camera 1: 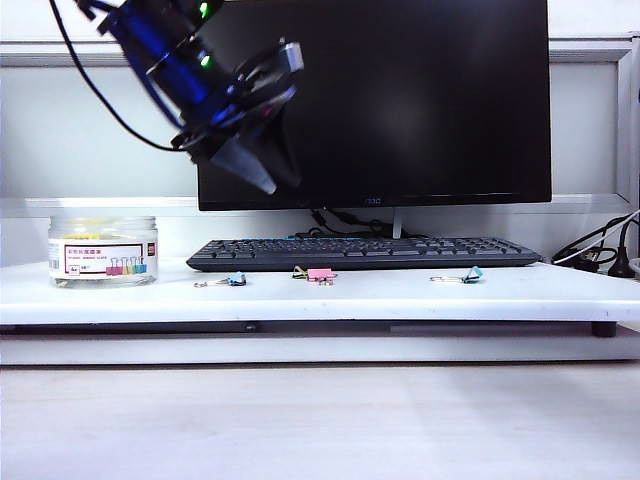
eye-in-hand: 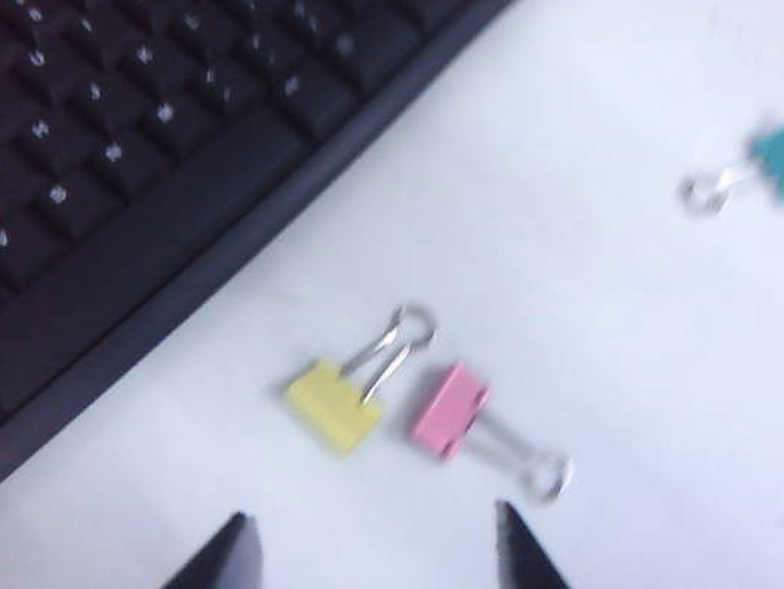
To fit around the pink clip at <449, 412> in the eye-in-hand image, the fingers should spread 1.5 centimetres.
